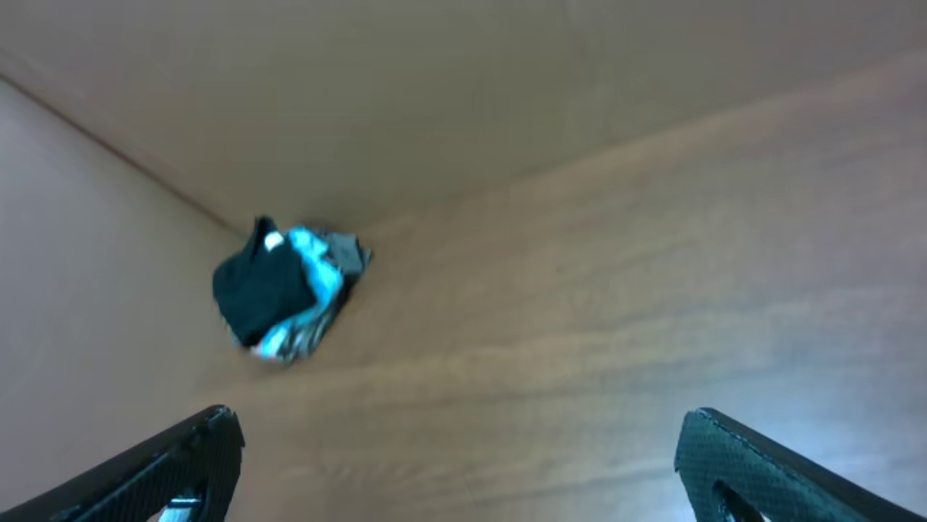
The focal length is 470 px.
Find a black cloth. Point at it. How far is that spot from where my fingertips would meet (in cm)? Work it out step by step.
Where the fingertips would meet: pixel (458, 431), depth ≈ 9.5 cm
Black cloth: pixel (262, 292), depth ≈ 84.6 cm
Ahead = object depth - fingertip depth = 84.6 - 9.5 = 75.1 cm
Right of the fingertips ≈ -35.4 cm
Down from the fingertips ≈ 2.6 cm
Total distance = √(ahead² + right² + down²) = √(75.1² + (-35.4)² + 2.6²) = 83.1 cm
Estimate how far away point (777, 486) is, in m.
0.067
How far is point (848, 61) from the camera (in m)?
0.655
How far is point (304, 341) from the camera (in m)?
0.873
